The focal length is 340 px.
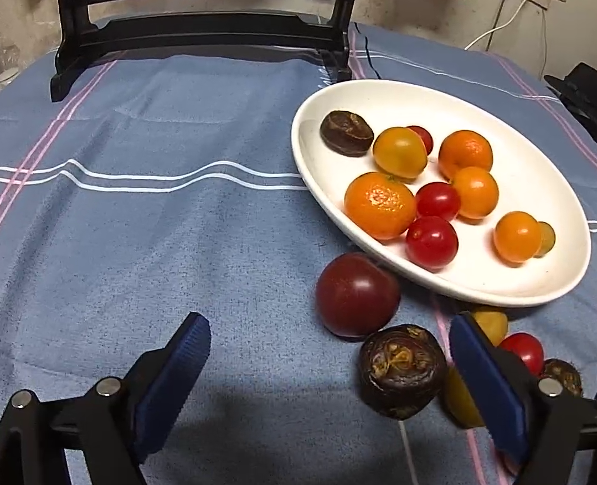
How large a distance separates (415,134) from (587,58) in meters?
1.464

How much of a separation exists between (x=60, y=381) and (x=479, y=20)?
1.326 m

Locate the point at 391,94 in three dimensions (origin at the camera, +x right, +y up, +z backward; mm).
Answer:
(90, 146, -304)

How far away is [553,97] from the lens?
456 millimetres

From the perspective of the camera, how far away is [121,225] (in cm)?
19.7

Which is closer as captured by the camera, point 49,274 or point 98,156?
point 49,274

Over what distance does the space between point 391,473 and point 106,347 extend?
0.150m

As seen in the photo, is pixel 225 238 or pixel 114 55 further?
pixel 114 55

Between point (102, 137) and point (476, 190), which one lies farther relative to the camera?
point (102, 137)

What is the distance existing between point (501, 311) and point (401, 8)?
1085mm

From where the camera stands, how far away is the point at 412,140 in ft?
0.747

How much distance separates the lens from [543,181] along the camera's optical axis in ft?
0.847

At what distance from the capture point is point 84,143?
24.0cm

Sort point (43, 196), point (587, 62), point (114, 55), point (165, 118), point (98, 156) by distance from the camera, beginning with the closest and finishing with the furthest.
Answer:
1. point (43, 196)
2. point (98, 156)
3. point (165, 118)
4. point (114, 55)
5. point (587, 62)

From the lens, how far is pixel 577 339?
174 mm

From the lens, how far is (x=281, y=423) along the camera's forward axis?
139mm

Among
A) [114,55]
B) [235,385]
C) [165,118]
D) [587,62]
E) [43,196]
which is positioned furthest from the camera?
[587,62]

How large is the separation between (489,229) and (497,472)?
173mm

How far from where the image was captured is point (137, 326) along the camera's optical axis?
159mm

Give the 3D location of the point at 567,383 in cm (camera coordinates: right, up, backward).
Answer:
(14.9, -8.3, -13.5)

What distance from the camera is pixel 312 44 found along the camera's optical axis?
0.362m

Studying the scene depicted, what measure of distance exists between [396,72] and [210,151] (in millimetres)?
305

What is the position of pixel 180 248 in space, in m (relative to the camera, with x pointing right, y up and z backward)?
(-0.069, -0.004, -0.191)
